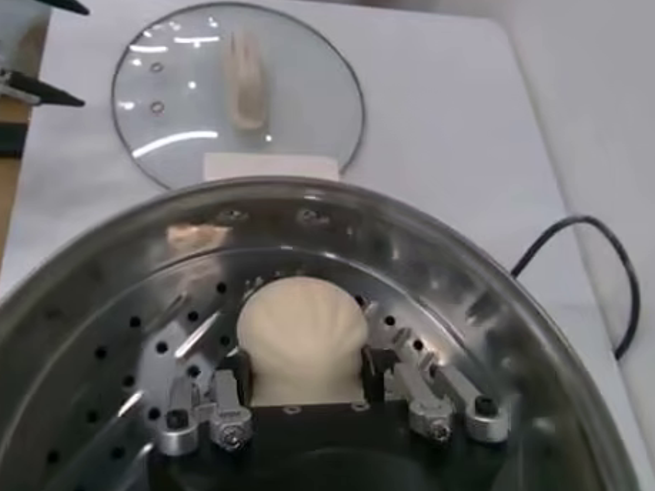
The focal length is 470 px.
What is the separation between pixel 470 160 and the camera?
1.865 feet

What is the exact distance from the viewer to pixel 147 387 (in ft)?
0.824

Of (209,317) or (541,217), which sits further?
(541,217)

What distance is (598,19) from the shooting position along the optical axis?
537 mm

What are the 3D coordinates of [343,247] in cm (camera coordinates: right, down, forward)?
(0.9, 0.1, 28.2)

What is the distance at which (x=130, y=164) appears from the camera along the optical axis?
45.7cm

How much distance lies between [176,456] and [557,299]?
19.04 inches

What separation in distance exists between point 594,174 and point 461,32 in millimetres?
264

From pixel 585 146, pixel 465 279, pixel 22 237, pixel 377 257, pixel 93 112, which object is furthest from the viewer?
pixel 585 146

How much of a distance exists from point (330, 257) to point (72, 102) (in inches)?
10.15

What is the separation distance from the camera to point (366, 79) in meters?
0.575

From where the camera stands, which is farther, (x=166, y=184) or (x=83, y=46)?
(x=83, y=46)

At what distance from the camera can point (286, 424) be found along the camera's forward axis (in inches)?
6.04

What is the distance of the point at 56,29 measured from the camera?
501 millimetres

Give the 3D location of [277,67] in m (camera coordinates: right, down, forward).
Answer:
(-0.059, -0.205, 0.543)

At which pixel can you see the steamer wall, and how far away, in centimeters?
(97, 290), 23.4 centimeters

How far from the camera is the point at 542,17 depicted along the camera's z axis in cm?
61.7

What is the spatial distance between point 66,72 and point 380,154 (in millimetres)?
354
